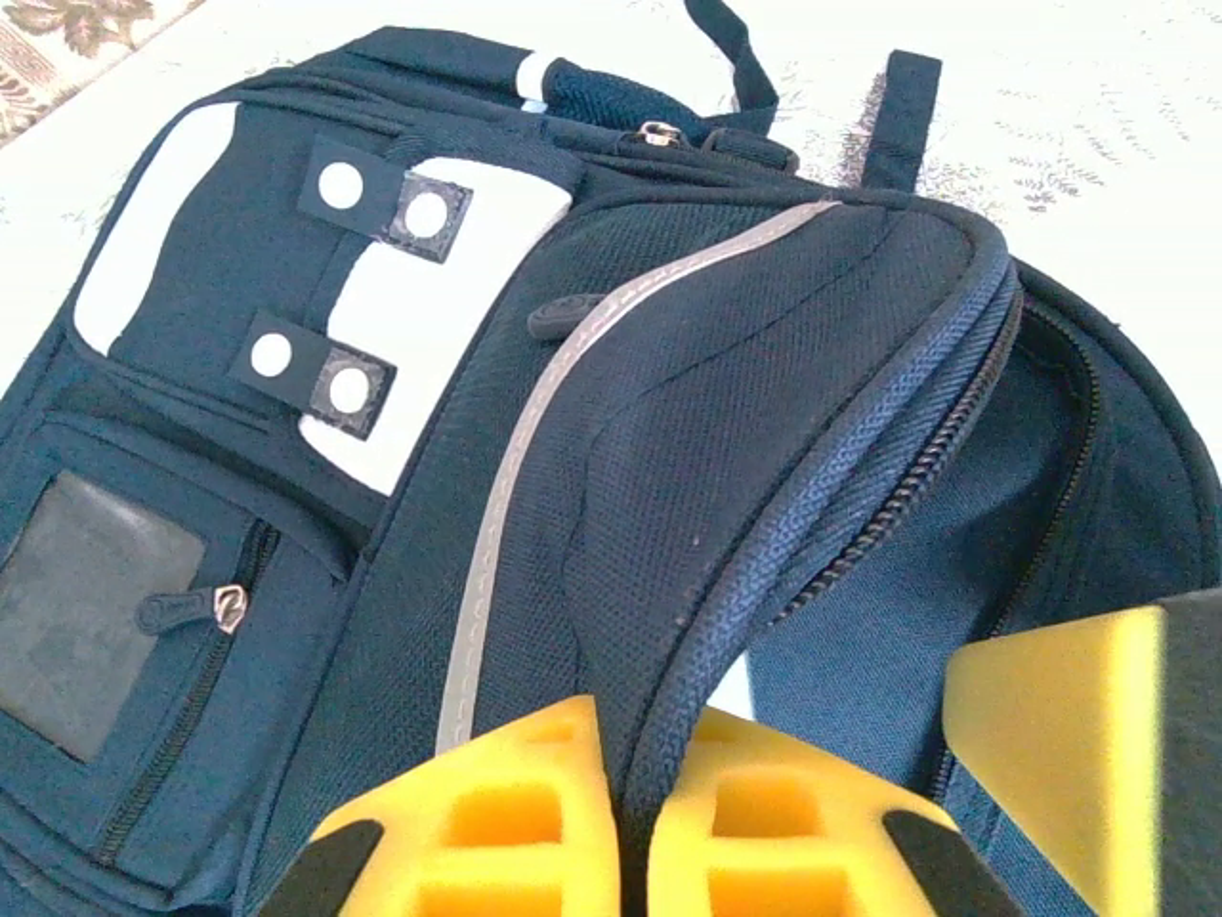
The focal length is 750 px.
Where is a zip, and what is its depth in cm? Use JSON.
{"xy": [951, 430], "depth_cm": 8.7}
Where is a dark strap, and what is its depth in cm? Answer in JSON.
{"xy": [905, 113], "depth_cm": 33.8}
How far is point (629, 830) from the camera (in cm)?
6.8
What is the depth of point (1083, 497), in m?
0.19
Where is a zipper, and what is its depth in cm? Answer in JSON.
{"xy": [231, 600], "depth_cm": 23.7}
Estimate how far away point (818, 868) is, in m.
0.06
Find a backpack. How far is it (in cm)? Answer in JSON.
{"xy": [379, 256], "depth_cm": 25.2}
